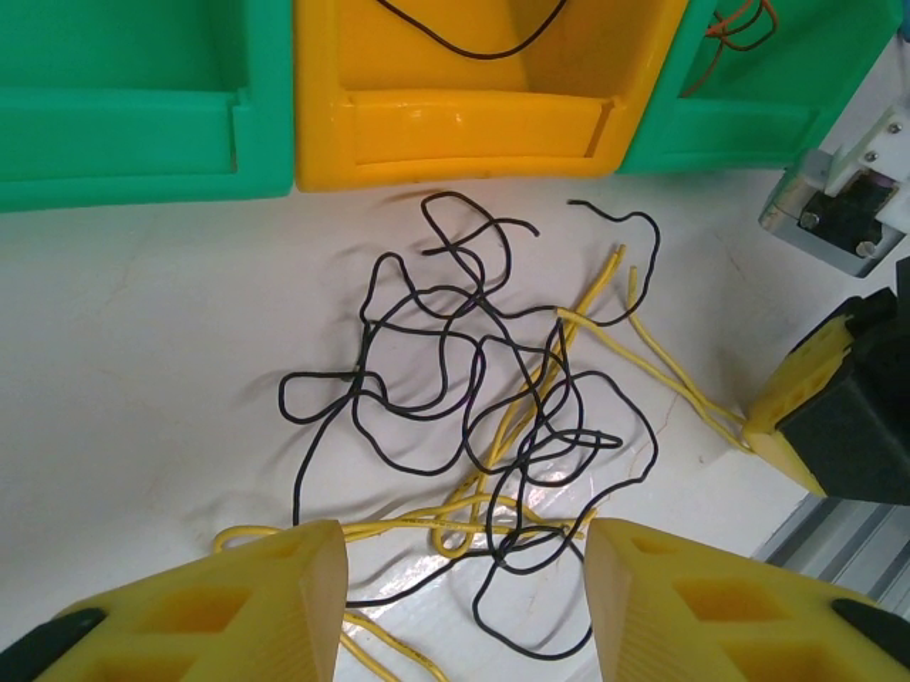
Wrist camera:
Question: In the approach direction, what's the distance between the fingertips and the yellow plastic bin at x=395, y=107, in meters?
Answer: 0.100 m.

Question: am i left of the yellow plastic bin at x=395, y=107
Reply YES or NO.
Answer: NO

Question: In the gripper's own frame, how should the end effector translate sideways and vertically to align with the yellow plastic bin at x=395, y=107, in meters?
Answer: Left by 0.019 m, then up by 0.063 m.

